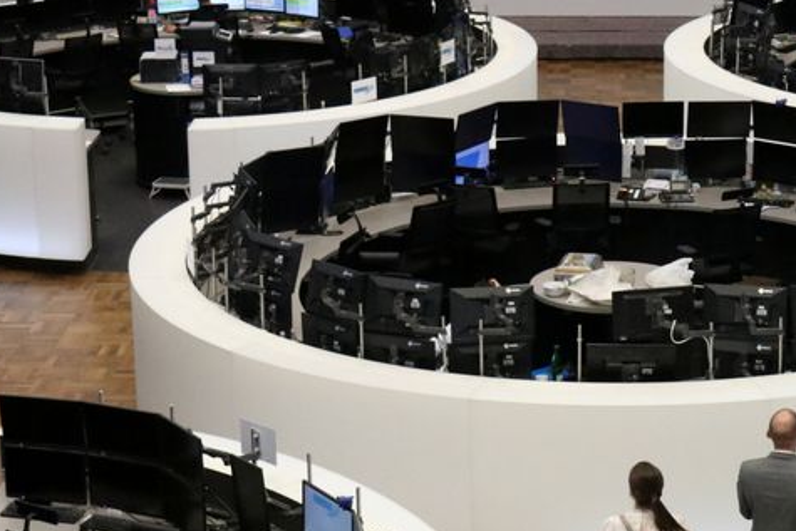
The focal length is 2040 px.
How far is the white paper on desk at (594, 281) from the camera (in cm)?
1025.8
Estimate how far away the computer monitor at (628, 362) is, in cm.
867.2
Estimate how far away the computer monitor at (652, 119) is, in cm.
1187.5
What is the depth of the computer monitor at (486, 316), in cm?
882.0
